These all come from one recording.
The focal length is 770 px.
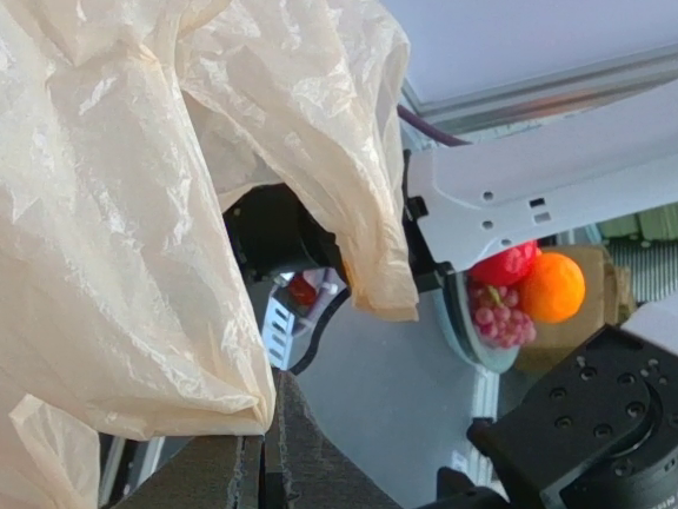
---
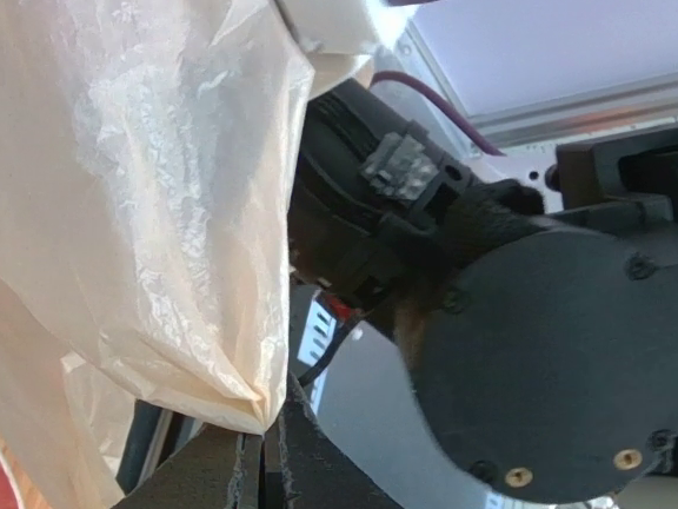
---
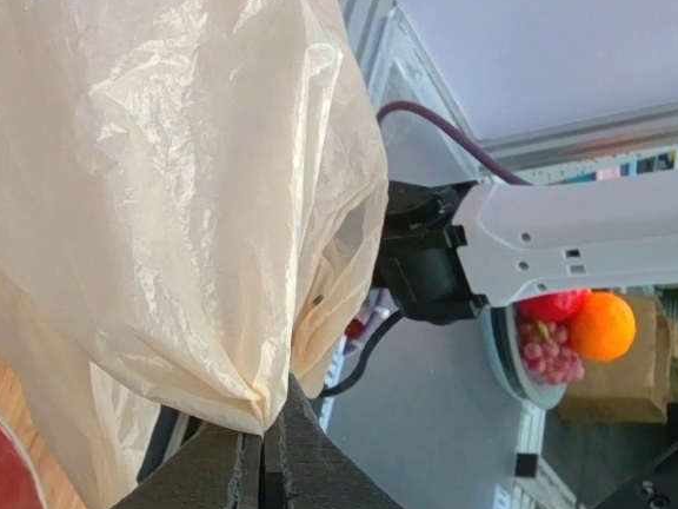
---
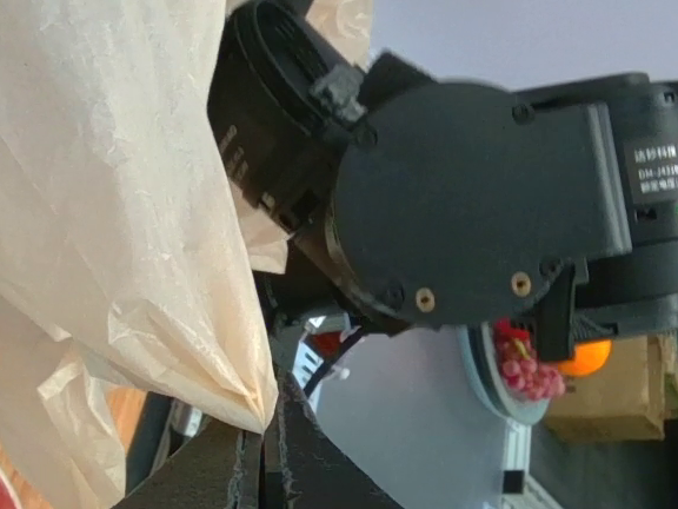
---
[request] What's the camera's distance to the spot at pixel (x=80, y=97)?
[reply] 5 inches
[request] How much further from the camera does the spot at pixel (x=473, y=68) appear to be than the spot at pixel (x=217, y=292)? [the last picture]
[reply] 27 inches
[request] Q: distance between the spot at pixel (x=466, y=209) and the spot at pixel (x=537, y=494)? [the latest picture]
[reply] 33 inches
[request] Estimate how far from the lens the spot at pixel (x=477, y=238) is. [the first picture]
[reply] 18 inches
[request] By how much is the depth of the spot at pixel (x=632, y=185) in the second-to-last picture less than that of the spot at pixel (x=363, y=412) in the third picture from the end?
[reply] 8 inches
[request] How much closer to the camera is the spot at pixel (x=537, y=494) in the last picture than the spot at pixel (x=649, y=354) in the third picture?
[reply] 96 inches
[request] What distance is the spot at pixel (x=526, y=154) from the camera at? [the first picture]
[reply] 17 inches
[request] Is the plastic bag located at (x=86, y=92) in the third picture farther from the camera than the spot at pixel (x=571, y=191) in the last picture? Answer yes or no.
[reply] no
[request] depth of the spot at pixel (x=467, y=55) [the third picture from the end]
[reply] 32 inches
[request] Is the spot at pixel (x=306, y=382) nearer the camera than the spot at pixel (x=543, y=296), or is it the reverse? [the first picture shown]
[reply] the spot at pixel (x=306, y=382)
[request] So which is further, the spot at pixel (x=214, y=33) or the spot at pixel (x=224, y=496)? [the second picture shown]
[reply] the spot at pixel (x=214, y=33)
